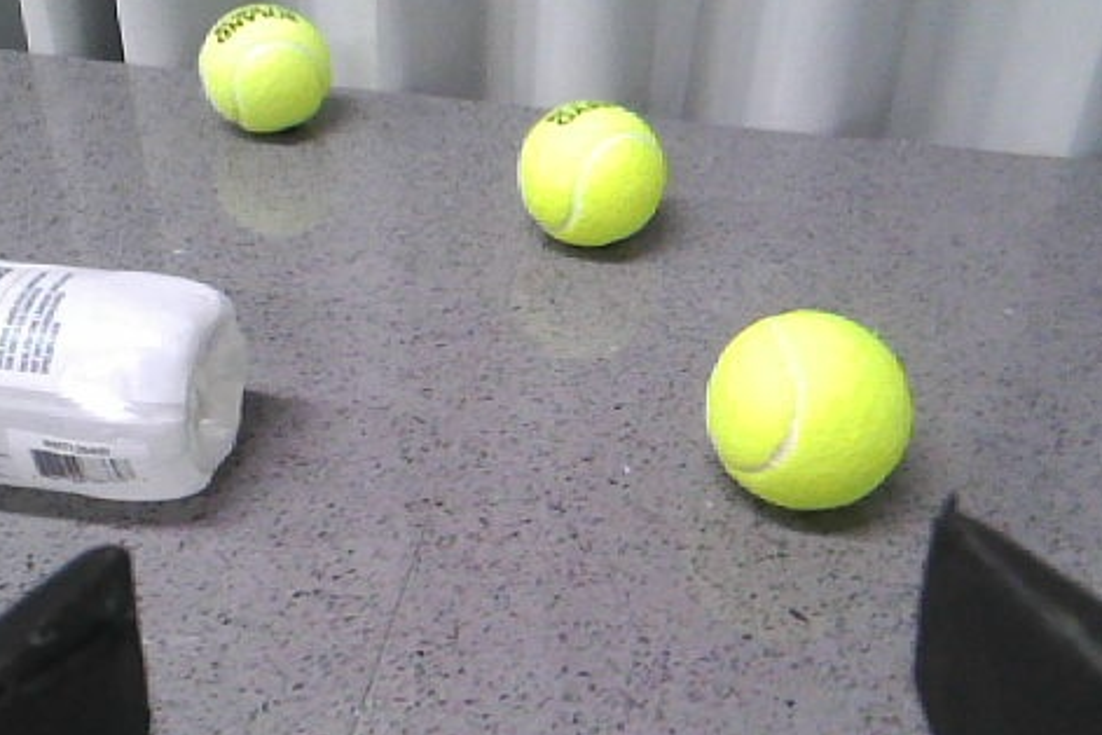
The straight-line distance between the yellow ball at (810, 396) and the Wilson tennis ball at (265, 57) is 35 cm.
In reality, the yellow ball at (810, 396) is 7 cm wide.
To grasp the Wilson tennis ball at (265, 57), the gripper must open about 7 cm.
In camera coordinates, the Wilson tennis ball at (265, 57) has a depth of 59 cm.
